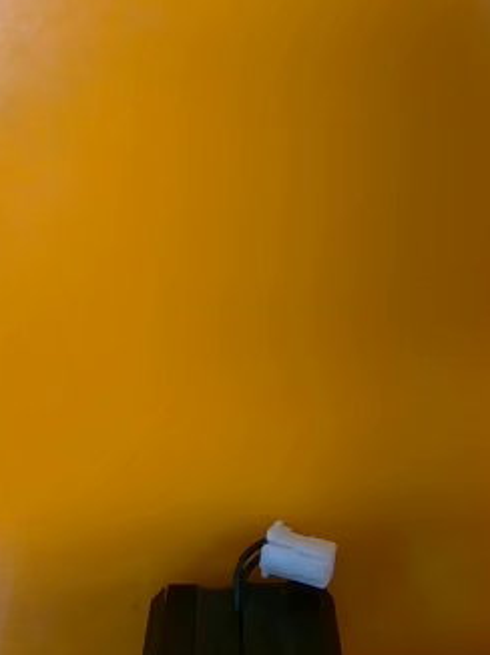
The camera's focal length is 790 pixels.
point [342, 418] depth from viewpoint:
0.098m.
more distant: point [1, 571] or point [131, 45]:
Point [1, 571].
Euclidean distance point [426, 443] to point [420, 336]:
0.015m.
